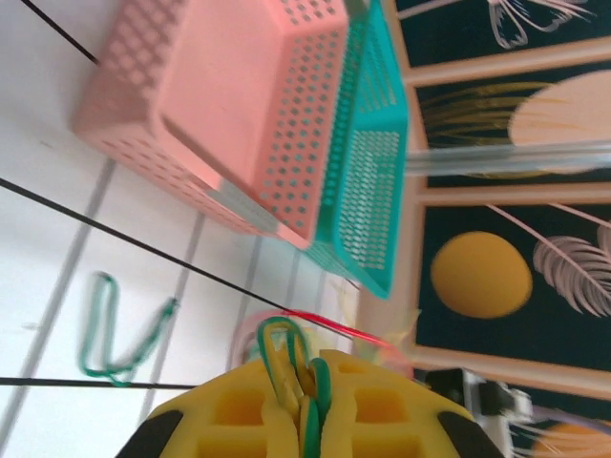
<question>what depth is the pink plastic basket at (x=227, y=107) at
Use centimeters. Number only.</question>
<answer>37.2</answer>
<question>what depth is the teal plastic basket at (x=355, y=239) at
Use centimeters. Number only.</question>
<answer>61.1</answer>
